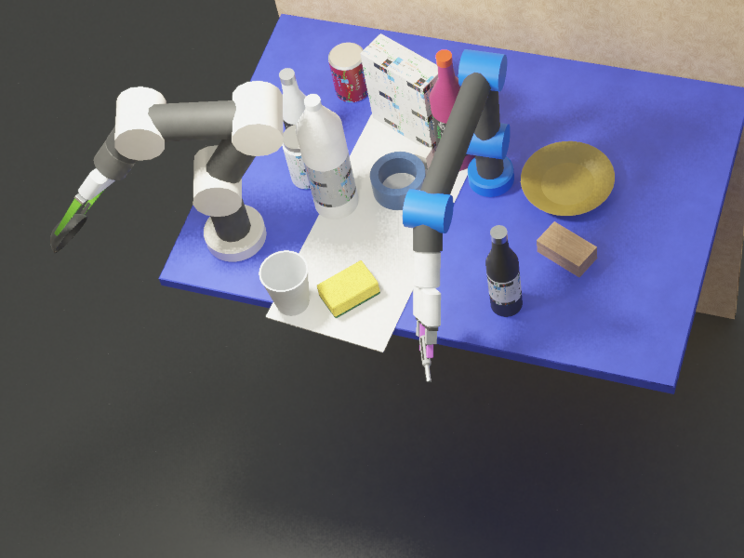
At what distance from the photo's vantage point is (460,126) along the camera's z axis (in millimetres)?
2937

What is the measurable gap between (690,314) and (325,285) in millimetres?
678

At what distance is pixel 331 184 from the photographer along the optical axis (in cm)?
314.8

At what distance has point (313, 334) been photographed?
13.577 ft

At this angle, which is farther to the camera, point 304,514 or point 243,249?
point 304,514

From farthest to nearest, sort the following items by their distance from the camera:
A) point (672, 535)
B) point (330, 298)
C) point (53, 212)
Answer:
point (53, 212)
point (672, 535)
point (330, 298)

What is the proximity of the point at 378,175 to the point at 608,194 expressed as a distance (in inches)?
17.65

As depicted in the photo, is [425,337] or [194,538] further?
[194,538]

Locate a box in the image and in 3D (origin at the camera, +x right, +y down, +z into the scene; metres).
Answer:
[400,89], at (0.055, -0.367, 3.203)

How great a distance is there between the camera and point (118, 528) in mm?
3903

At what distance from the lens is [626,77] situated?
3351 millimetres

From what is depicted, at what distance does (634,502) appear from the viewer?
3.772 meters

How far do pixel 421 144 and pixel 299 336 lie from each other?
97.1 centimetres

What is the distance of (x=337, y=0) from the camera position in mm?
3486

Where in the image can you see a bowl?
(67, 232)

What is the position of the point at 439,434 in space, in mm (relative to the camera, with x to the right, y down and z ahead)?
(161, 371, 3934)

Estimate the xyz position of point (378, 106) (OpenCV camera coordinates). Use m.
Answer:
(0.014, -0.347, 3.317)

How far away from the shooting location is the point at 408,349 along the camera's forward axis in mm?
4078

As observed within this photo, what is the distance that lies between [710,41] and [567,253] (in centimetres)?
53.1
